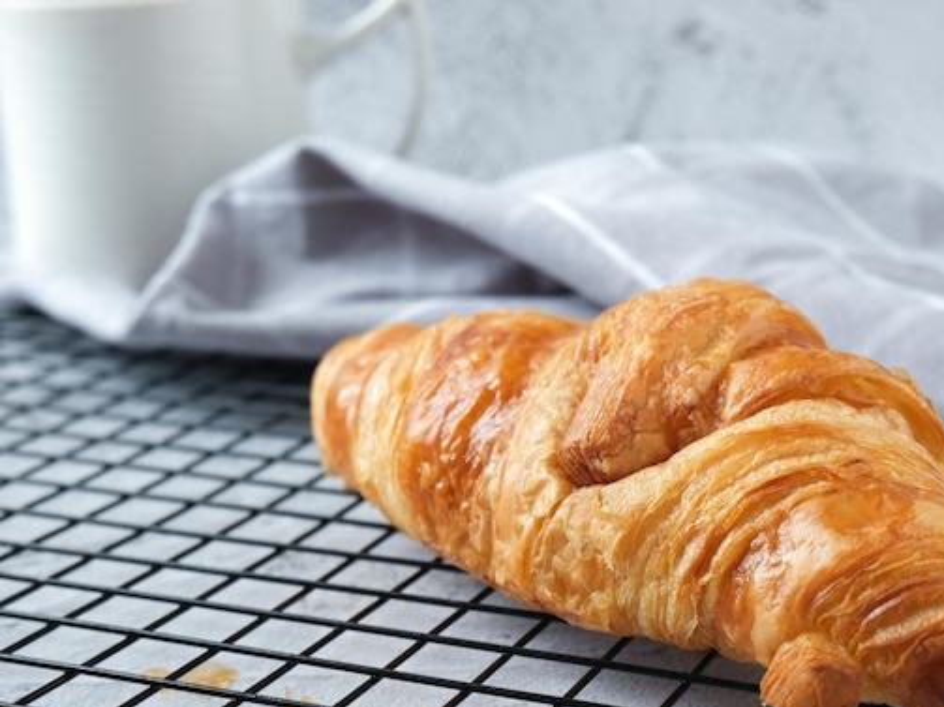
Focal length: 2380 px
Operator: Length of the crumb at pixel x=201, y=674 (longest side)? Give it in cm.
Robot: About 1.8 cm.
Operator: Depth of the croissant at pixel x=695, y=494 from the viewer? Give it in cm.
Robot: About 40.9 cm.
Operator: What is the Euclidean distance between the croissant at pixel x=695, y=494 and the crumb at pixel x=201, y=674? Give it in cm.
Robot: About 9.9 cm.
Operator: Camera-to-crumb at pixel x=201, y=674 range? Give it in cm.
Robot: About 43.6 cm.
